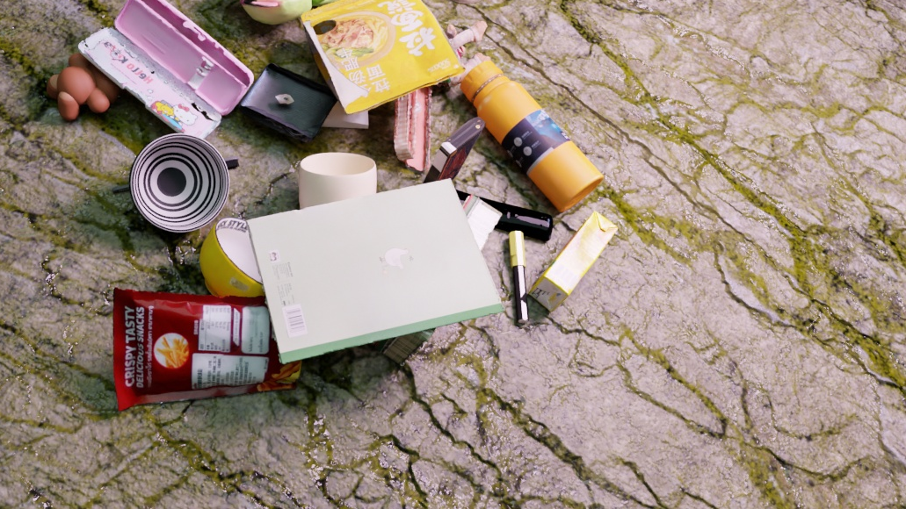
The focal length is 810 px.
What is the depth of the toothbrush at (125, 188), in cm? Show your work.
Edges: (113, 193), (239, 161)
Physical span parallel to the image plane ~ 16.8 cm
Span in the image = sqrt((239 - 113)**2 + (193 - 161)**2) = 130 px
Depth = focal length * physical span / span in the image = 810 * 16.8 / 130 = 104.7 cm
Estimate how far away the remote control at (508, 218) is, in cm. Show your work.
Edges: (459, 199), (553, 224)
Physical span parallel to the image plane ~ 13.2 cm
Span in the image = sqrt((553 - 459)**2 + (224 - 199)**2) = 97 px
Depth = focal length * physical span / span in the image = 810 * 13.2 / 97 = 110.2 cm
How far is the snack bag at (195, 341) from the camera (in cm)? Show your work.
Edges: (113, 362), (301, 362)
Physical span parallel to the image plane ~ 20.9 cm
Span in the image = 301 - 113 = 188 px
Depth = focal length * physical span / span in the image = 810 * 20.9 / 188 = 90.0 cm
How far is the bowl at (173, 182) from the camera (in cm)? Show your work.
Edges: (129, 182), (229, 182)
Physical span parallel to the image plane ~ 12.5 cm
Span in the image = 229 - 129 = 100 px
Depth = focal length * physical span / span in the image = 810 * 12.5 / 100 = 101.2 cm
